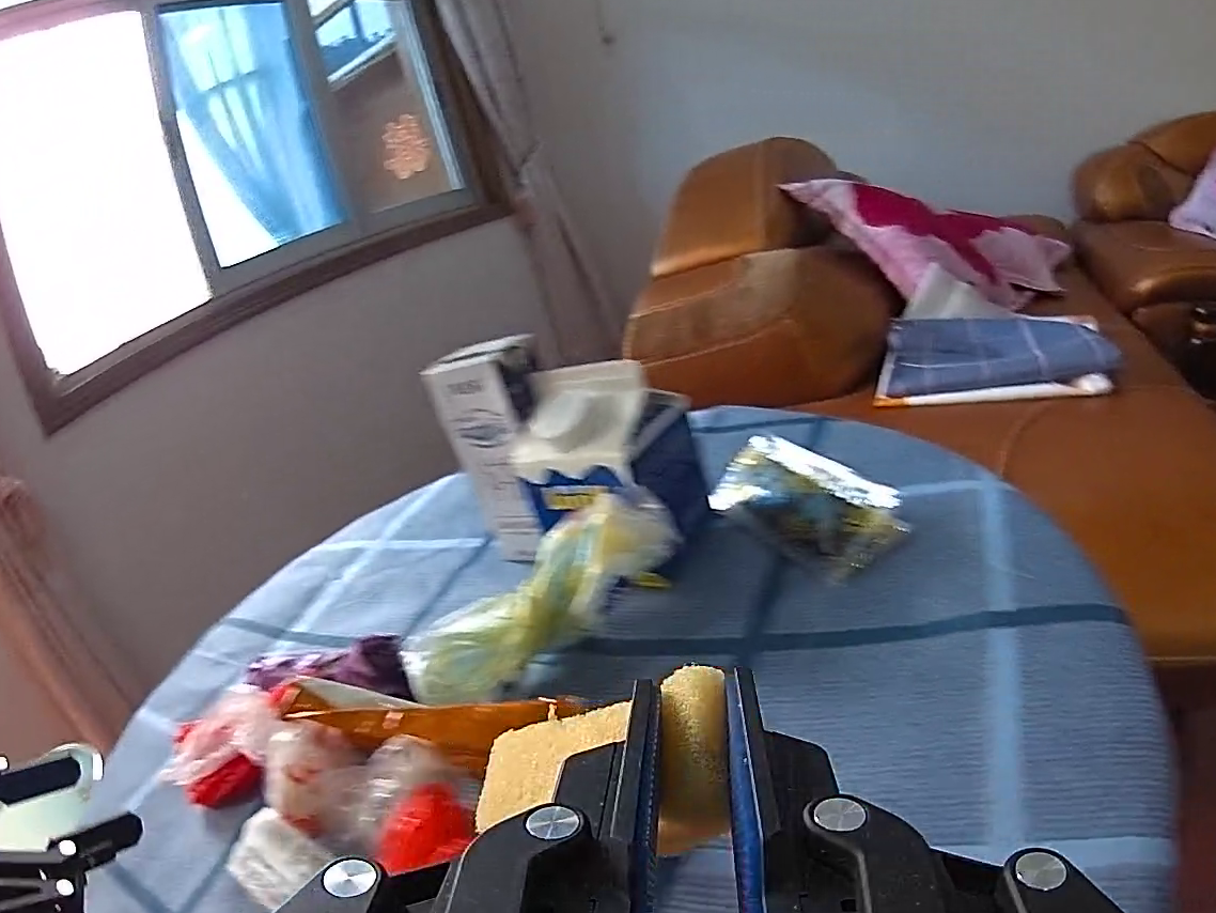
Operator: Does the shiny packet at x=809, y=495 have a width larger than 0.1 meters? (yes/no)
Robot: No.
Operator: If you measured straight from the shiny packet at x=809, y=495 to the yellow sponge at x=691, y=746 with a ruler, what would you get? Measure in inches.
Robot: Best guess: 9.6 inches.
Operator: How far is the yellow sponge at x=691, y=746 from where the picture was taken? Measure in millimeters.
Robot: Roughly 107 millimeters.
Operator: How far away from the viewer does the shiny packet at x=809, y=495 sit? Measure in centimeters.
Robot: I'd say 33.7 centimeters.
